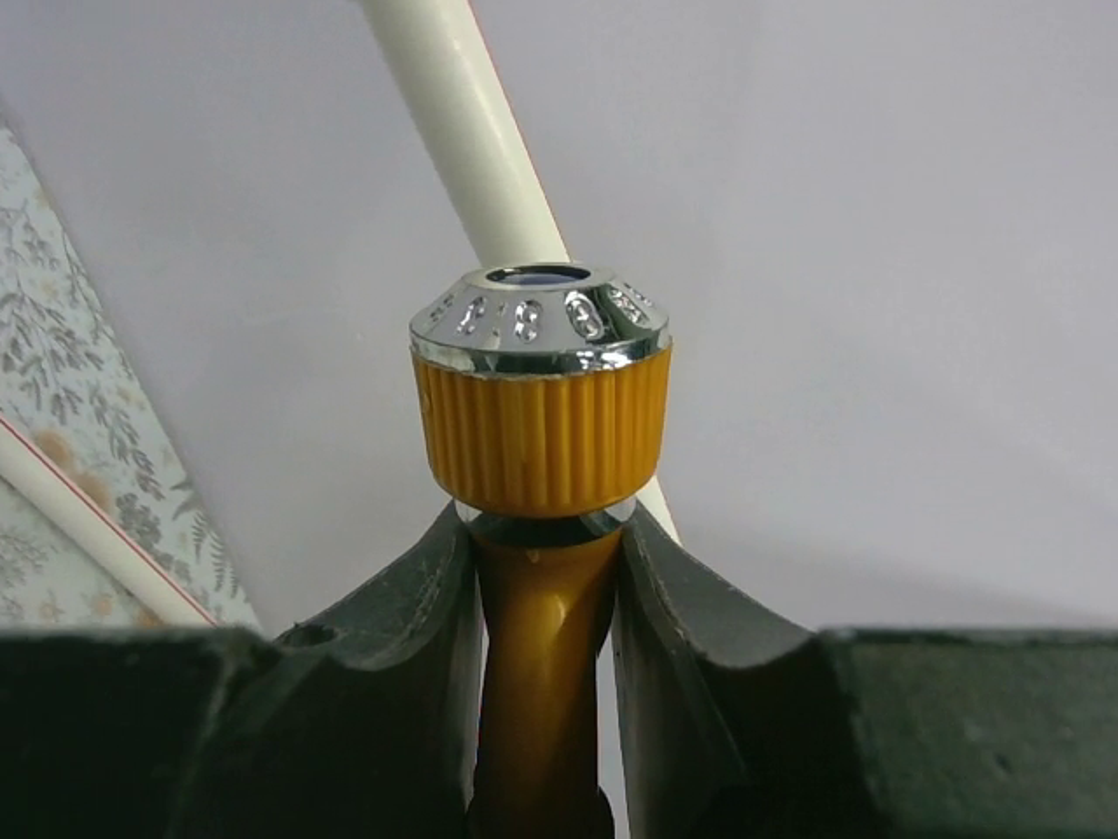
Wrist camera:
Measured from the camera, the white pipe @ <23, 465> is 454 mm away.
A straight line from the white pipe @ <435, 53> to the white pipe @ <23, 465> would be 448 mm long.
